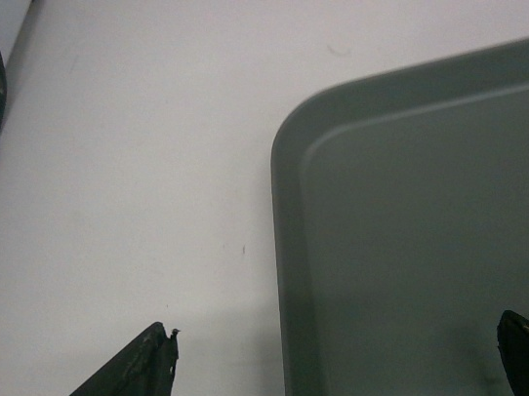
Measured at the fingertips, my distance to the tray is 3.1 inches.
